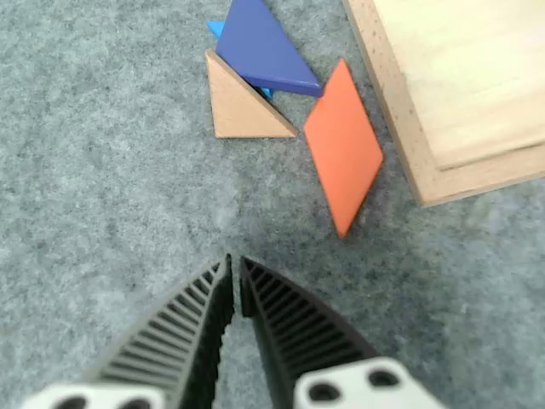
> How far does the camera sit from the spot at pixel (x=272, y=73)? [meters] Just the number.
0.153
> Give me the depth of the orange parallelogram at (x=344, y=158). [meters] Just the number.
0.140
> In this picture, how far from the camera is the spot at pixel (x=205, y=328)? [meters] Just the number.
0.094
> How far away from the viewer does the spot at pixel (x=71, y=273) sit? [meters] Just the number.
0.148
